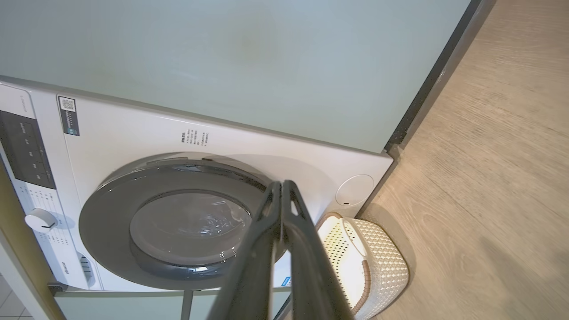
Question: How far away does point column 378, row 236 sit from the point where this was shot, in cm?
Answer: about 51.7 centimeters

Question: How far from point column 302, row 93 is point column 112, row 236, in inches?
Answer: about 20.2 inches

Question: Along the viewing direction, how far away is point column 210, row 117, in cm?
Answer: about 38.5 centimeters

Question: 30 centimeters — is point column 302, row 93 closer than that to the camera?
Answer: no

